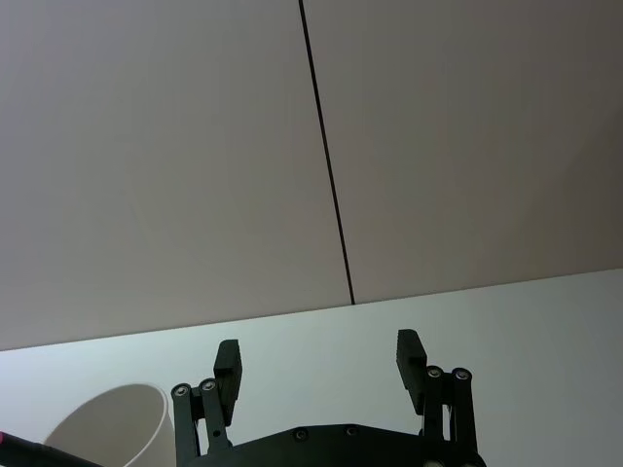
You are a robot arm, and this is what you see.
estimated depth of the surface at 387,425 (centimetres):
36.7
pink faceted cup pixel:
not found
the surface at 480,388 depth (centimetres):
38.4
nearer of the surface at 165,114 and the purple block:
not found
